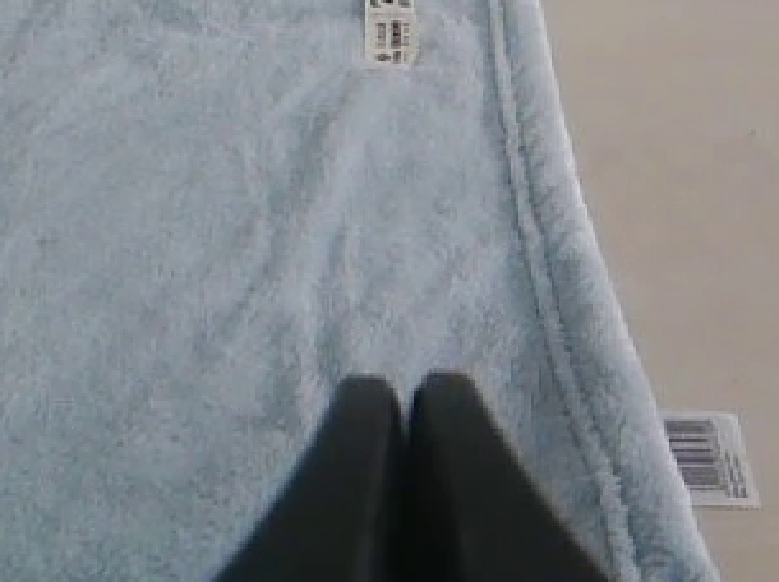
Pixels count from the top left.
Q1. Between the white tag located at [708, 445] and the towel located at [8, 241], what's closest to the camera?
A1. The white tag, I think.

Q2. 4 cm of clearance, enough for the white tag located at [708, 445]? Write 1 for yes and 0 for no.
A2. 1

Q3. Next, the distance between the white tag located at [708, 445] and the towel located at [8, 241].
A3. roughly 21 cm

